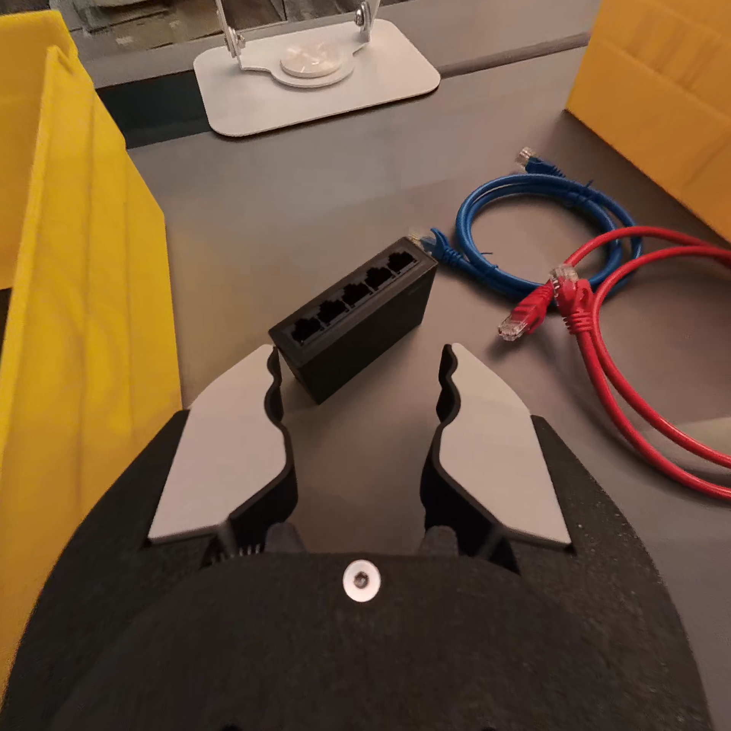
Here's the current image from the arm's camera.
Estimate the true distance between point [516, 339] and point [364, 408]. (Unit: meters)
0.102 meters.
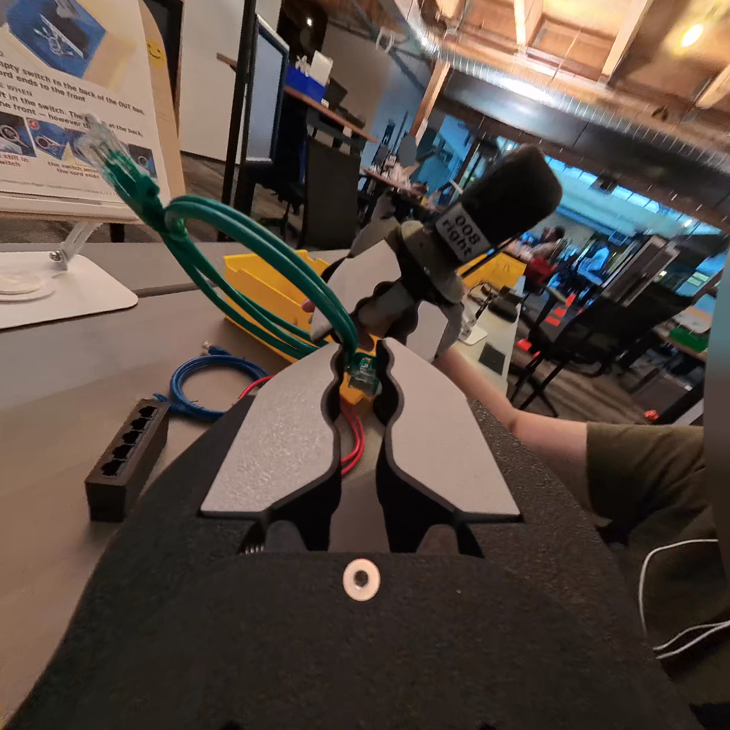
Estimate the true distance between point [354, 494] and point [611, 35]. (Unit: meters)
6.676 meters.
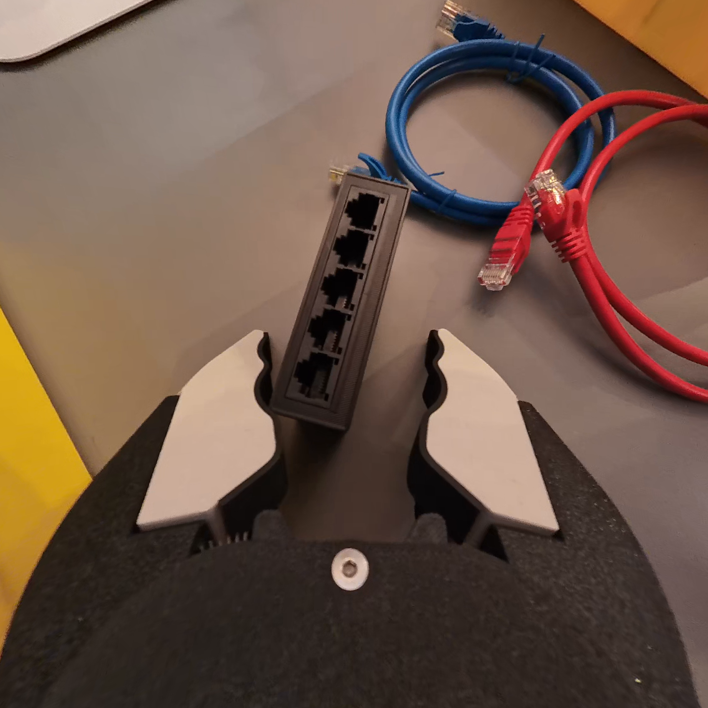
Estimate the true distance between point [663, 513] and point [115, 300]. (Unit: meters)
0.262 meters.
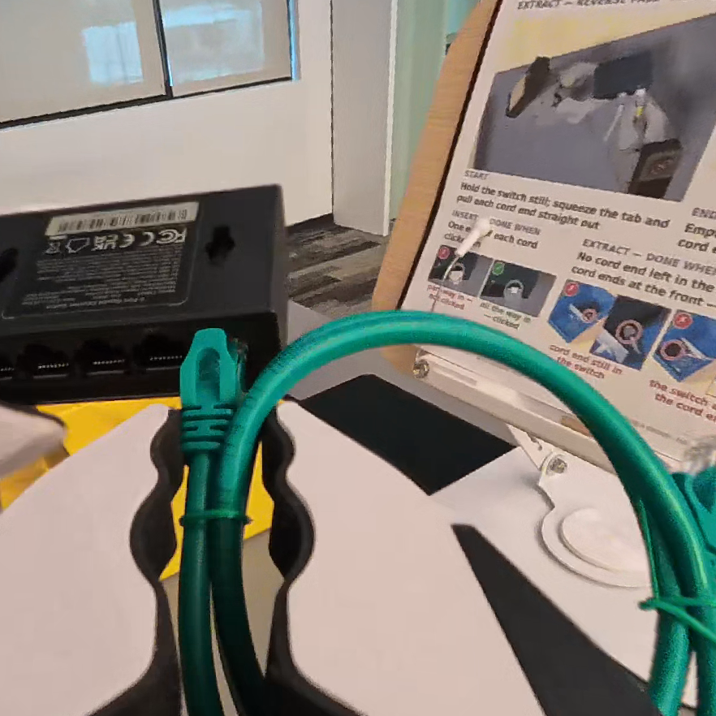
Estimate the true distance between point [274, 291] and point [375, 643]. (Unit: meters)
0.089 meters.
